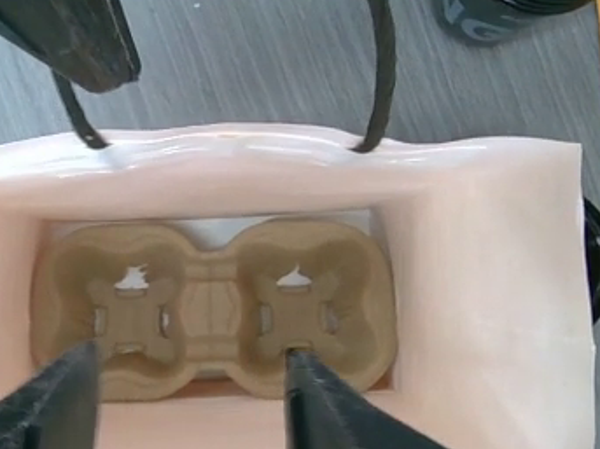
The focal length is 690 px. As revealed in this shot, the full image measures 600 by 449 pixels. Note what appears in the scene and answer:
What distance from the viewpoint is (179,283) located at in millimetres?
418

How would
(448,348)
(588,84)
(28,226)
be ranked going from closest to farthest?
(448,348) < (28,226) < (588,84)

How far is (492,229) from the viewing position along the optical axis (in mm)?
243

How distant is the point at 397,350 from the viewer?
403mm

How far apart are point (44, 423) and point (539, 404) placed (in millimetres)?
170

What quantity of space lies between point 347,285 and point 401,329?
5.6cm

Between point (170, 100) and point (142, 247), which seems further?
point (170, 100)

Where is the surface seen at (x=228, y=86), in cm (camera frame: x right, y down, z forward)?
(-4.8, -9.1, 45.8)

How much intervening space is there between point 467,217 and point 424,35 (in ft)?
0.814

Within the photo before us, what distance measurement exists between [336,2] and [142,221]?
194 mm

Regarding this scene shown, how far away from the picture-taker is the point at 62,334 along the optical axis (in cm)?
39.4

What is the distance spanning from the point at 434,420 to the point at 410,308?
0.068 metres

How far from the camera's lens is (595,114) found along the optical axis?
485 mm

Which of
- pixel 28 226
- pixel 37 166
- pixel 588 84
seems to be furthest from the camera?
pixel 588 84

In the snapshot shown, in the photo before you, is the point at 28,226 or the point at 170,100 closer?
the point at 28,226

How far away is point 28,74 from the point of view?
0.443 m

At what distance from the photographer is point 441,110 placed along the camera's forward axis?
0.473 m

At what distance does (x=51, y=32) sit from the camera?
0.348 feet

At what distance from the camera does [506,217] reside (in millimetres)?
232

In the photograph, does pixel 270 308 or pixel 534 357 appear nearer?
pixel 534 357

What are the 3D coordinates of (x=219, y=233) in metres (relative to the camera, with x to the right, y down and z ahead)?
(-0.053, 0.006, 0.450)

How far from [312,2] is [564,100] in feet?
0.581

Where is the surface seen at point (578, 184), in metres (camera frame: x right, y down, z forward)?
(0.074, -0.010, 0.197)
